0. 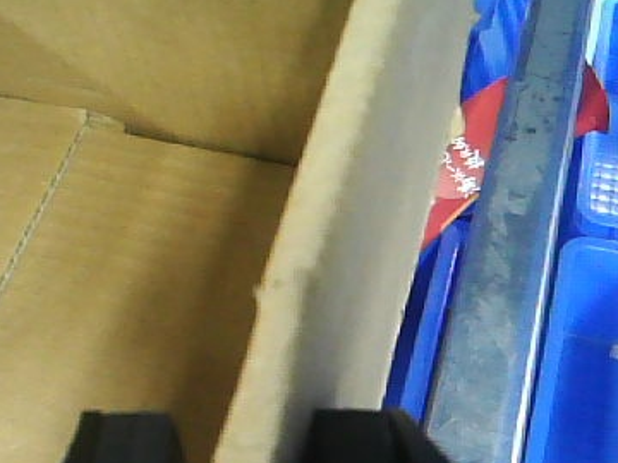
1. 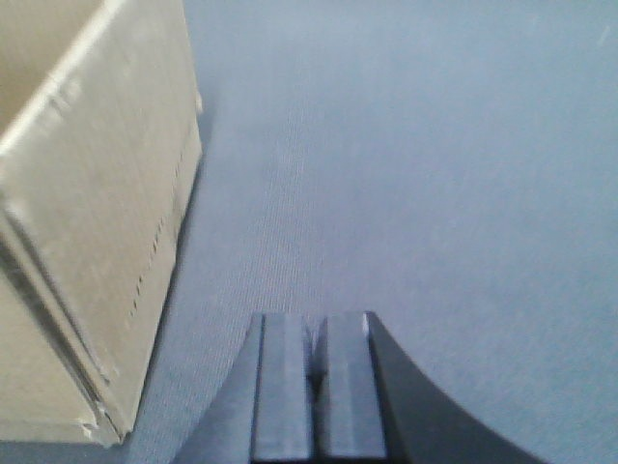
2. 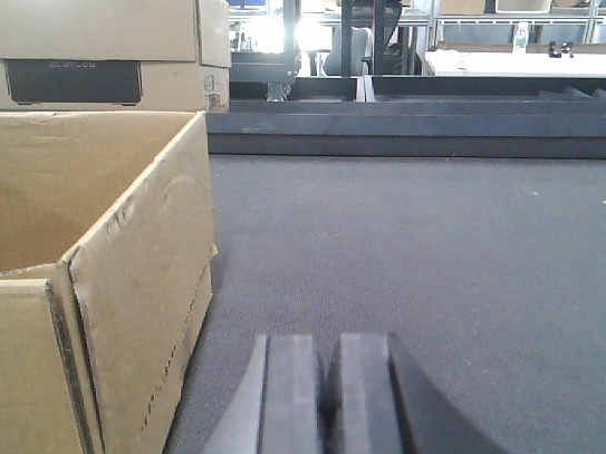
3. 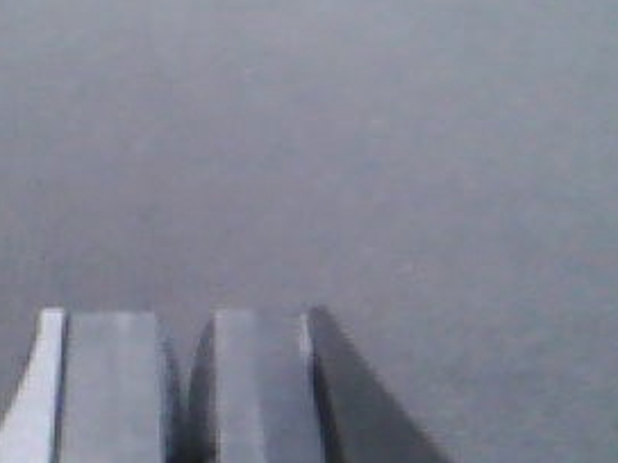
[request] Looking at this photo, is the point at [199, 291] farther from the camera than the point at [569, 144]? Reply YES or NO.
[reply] NO
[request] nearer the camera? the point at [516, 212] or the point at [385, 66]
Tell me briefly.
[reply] The point at [516, 212].
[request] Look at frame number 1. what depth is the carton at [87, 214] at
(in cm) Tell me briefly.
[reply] Maybe 21.0 centimetres.
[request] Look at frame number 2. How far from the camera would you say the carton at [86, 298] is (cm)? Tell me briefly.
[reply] Depth: 24.1 centimetres.
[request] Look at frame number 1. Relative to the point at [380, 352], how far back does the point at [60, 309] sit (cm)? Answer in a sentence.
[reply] It's 10.4 centimetres farther away.
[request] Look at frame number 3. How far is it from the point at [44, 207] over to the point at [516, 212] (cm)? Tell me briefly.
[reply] Looks like 19.5 centimetres.
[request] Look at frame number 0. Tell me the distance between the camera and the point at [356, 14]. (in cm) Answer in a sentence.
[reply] I'd estimate 10.7 centimetres.
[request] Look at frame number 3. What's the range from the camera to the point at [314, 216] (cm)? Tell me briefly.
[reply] 46.7 centimetres from the camera.
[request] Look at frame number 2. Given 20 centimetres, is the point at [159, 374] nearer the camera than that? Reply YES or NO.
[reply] NO
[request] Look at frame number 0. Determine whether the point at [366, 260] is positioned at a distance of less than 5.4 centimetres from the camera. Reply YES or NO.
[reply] NO
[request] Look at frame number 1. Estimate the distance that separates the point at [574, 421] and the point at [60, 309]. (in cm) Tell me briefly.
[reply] About 29.0 centimetres apart.
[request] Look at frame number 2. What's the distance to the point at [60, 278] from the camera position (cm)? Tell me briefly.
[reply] Roughly 23.3 centimetres.
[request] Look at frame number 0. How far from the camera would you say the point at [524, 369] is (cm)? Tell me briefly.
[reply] Estimated at 32.0 centimetres.
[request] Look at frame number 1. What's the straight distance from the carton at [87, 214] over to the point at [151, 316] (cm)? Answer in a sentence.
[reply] It comes to 12.0 centimetres.
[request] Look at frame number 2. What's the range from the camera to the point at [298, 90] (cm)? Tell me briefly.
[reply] 177.3 centimetres.
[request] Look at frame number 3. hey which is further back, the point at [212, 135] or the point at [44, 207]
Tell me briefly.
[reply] Looks like the point at [212, 135].
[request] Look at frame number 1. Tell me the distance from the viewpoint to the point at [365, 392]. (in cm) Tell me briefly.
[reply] Roughly 8.5 centimetres from the viewpoint.
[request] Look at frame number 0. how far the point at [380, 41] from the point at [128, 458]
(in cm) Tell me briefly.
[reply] Around 5.8 centimetres.
